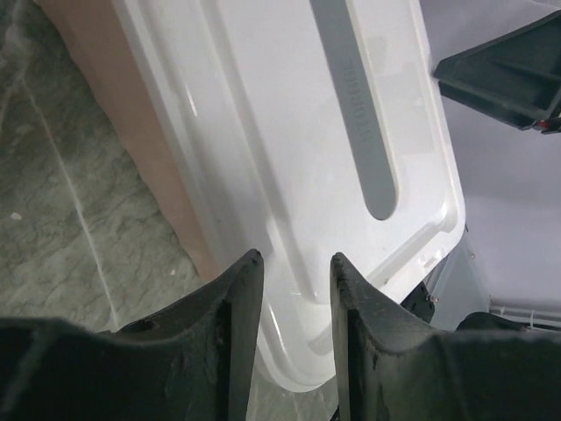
The fingertips would draw even with the lid at (293, 88) after a forward move of 81 millimeters.
Compared with the fingertips, the lid at (293, 88) sits off to the side by 4 millimeters to the left.
